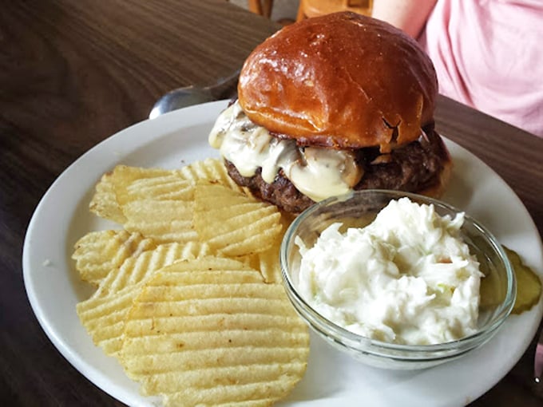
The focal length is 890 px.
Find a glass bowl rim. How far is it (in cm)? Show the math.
Pixel: (385, 345)
Endpoints: (279, 261), (513, 304)
Size in the image = √((513 − 279)² + (304 − 261)²) = 238 px
Physical size ≈ 10.1 cm
Depth = focal length × physical size / size in the image = 890 × 10.1 / 238 = 37.8 cm
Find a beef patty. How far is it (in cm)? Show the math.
Pixel: (375, 168)
Endpoints: (236, 183), (447, 156)
Size in the image = √((447 − 236)² + (183 − 156)²) = 213 px
Physical size ≈ 11.2 cm
Depth = focal length × physical size / size in the image = 890 × 11.2 / 213 = 46.8 cm
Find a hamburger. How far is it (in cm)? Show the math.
Pixel: (334, 115)
Endpoints: (212, 132), (434, 100)
Size in the image = √((434 − 212)² + (132 − 100)²) = 224 px
Physical size ≈ 11.5 cm
Depth = focal length × physical size / size in the image = 890 × 11.5 / 224 = 45.7 cm
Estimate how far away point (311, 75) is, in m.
0.45
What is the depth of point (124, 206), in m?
0.46
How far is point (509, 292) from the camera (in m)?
0.40
